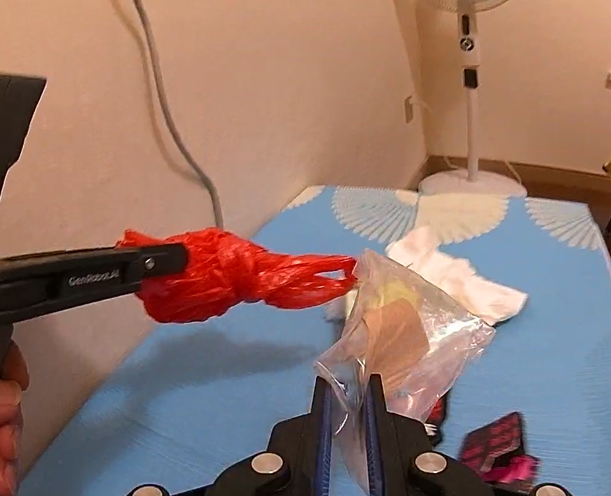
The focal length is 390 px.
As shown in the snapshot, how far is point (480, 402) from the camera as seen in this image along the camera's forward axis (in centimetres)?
25.0

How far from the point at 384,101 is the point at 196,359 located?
89.1 centimetres

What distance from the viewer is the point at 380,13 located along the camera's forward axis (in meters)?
0.932

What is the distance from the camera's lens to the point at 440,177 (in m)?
1.389

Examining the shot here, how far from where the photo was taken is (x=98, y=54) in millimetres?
294

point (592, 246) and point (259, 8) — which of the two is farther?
point (259, 8)

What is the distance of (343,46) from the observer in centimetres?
74.5

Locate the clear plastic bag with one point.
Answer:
(405, 334)

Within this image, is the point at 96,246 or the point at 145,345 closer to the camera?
the point at 96,246

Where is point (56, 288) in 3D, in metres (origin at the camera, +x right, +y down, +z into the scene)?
(-0.095, 0.012, 0.127)

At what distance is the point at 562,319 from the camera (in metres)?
0.299

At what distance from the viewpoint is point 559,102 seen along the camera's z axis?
46.24 inches

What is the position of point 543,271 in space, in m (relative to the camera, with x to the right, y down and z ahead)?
(0.256, 0.020, 0.365)

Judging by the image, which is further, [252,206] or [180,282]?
[252,206]

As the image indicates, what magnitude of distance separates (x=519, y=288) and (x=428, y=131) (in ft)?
4.167

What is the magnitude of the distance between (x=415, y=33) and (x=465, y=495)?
1.544 m

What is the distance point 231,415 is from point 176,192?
245 millimetres

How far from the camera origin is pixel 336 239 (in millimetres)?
504
